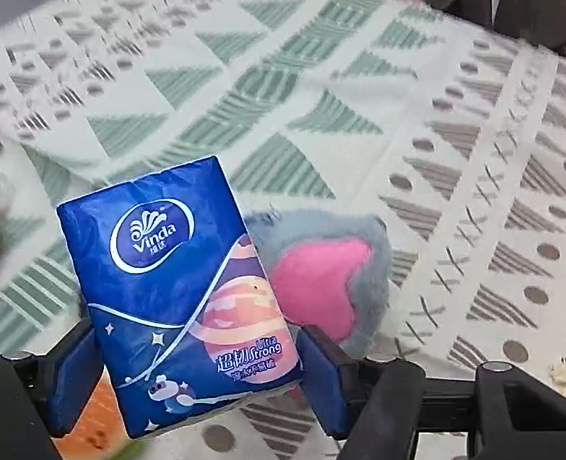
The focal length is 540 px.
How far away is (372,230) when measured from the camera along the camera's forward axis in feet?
0.86

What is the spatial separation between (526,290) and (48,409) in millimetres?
310

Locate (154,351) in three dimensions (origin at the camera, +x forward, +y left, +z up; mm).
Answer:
(124, 30, -29)

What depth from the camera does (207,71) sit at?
1.677 ft

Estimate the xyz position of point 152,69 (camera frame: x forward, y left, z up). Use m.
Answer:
(0.523, 0.131, 0.164)

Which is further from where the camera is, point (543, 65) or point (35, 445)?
point (543, 65)

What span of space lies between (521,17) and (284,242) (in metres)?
0.91

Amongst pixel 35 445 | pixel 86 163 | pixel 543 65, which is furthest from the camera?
pixel 543 65

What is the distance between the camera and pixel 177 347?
0.12 meters

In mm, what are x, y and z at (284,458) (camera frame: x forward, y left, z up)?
(262, -4, -118)

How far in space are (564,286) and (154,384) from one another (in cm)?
29.9

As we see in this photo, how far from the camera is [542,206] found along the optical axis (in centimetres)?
37.8

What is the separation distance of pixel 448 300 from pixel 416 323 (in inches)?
1.13

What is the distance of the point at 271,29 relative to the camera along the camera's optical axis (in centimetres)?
55.8

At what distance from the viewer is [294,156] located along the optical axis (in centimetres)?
39.9

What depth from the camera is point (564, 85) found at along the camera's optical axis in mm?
466

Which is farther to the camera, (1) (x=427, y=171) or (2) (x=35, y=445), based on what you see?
(1) (x=427, y=171)

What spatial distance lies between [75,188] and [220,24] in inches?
11.11

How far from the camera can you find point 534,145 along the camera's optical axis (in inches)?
15.83

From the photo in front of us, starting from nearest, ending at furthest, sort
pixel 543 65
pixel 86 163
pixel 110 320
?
1. pixel 110 320
2. pixel 86 163
3. pixel 543 65

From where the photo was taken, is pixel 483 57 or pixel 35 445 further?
pixel 483 57

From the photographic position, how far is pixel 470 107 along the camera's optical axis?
44.3 cm

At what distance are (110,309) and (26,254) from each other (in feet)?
0.92
